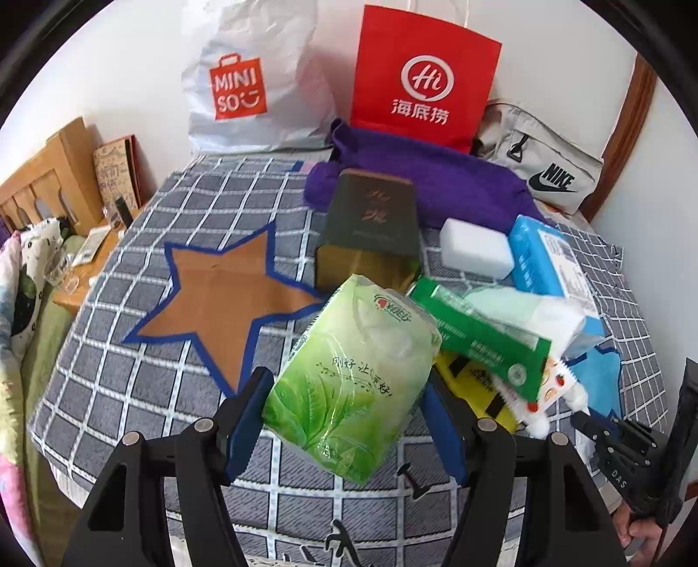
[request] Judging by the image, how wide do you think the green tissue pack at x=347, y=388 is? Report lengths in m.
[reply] roughly 0.055 meters
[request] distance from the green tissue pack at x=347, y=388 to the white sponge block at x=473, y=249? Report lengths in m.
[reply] roughly 0.221 meters
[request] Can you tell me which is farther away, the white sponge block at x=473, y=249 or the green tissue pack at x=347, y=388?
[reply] the white sponge block
